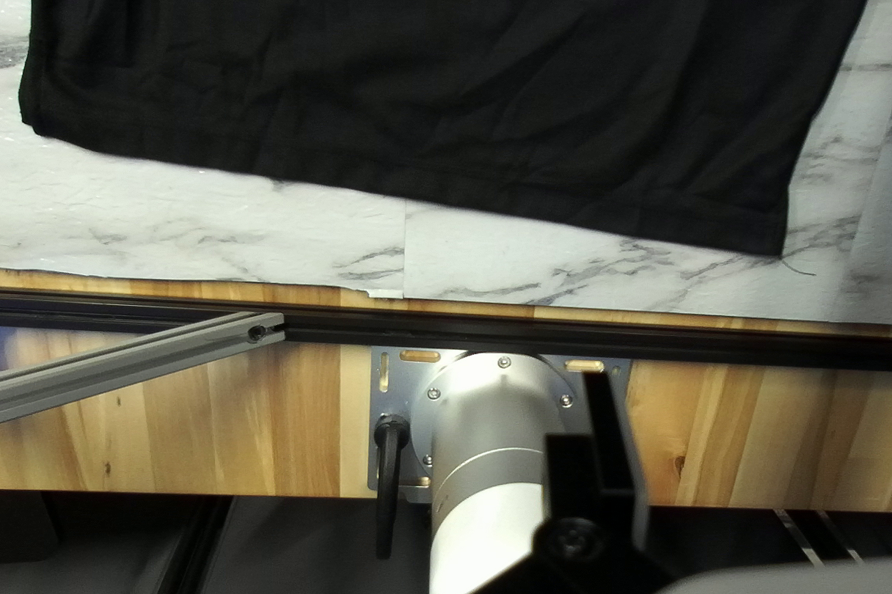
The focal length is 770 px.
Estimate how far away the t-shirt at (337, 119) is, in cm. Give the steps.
True size ≈ 47.4 cm
Opposite edges: (24, 119), (810, 119)
Size in the image = 810 - 24 = 786 px
Distance from the camera = focal length * true size / size in the image = 770 * 47.4 / 786 = 46.4 cm
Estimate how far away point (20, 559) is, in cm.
81.9
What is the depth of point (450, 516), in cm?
42.4
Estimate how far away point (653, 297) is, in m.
0.540
